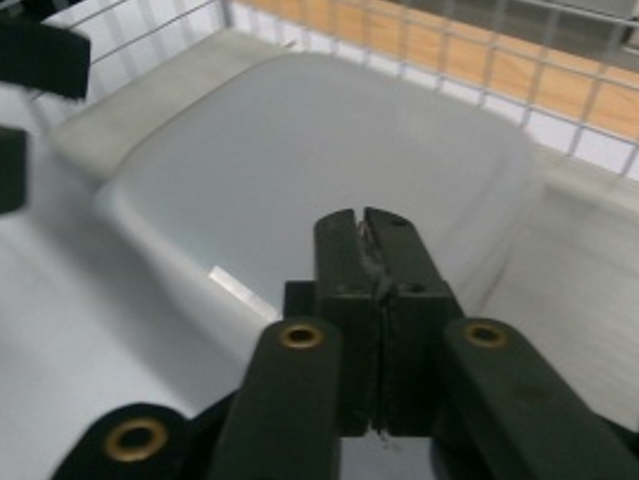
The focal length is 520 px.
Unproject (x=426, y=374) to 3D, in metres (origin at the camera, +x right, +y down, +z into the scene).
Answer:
(0.017, 0.021, 0.081)

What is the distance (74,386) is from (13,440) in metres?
0.029

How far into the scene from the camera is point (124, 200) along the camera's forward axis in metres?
0.173

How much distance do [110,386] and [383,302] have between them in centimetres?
16.8

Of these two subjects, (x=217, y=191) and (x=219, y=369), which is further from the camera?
(x=219, y=369)

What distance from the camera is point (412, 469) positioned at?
18.0 cm

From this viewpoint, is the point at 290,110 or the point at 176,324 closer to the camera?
the point at 290,110

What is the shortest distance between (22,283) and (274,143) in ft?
0.503

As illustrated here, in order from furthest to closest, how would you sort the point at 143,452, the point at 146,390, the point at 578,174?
the point at 578,174 → the point at 146,390 → the point at 143,452

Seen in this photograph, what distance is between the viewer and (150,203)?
0.565 feet

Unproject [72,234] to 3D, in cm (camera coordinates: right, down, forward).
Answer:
(-13.0, -0.3, 26.9)

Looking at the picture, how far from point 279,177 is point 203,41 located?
218 mm

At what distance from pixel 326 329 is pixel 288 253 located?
0.301 feet

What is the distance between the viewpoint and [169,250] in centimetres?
16.5

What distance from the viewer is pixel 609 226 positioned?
223mm

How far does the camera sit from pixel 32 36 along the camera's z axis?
0.167 m

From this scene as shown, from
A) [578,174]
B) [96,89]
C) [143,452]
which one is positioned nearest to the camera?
[143,452]

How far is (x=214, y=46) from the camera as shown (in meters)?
0.348

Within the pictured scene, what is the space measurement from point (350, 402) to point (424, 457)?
116mm

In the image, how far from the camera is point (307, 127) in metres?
0.193

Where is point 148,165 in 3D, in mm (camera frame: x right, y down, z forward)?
(-60, -27, 181)

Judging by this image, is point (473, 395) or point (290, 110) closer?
point (473, 395)

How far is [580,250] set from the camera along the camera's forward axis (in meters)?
0.216
